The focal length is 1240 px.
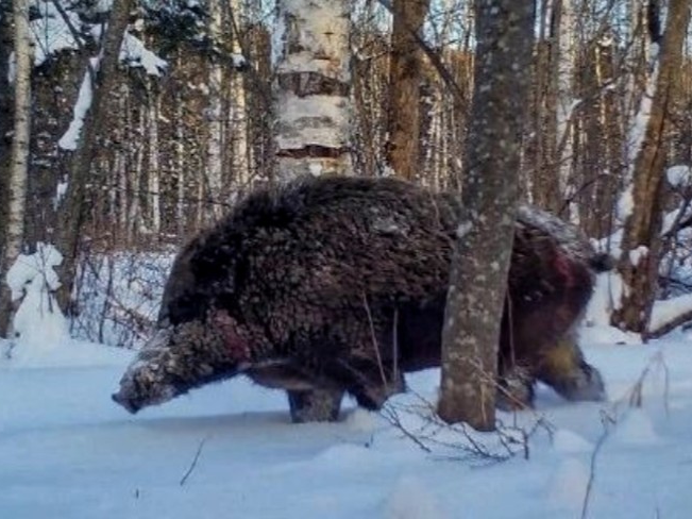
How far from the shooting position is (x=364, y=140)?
1122 cm

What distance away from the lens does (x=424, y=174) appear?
20.3m

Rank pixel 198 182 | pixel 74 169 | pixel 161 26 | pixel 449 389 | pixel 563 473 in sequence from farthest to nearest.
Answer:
pixel 198 182 > pixel 161 26 > pixel 74 169 > pixel 449 389 > pixel 563 473

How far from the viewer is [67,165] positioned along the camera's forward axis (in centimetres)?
1317

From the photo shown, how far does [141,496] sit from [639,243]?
6.51 m

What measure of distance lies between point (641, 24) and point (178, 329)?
6687 mm

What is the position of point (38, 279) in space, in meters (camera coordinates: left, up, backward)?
(2.47, -0.16, -9.98)

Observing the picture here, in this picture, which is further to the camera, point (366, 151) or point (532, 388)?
point (366, 151)

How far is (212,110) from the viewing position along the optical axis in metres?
26.1

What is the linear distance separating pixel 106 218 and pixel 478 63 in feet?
45.2

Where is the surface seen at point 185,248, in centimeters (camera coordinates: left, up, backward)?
(69, 5, -532)

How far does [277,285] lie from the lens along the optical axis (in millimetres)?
4929

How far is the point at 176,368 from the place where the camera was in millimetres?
5012

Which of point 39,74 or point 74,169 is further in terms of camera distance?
point 39,74

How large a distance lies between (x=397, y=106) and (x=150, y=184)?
23169 millimetres

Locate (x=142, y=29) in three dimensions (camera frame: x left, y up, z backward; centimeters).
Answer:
(250, 284, -1526)

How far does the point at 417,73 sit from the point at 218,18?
46.9 ft

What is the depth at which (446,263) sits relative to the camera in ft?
16.2

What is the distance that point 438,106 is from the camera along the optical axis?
28213mm

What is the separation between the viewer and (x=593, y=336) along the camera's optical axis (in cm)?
863

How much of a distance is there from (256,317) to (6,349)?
4851 millimetres

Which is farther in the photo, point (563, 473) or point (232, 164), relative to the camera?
point (232, 164)

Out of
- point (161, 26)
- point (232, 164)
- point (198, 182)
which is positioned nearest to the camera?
point (161, 26)
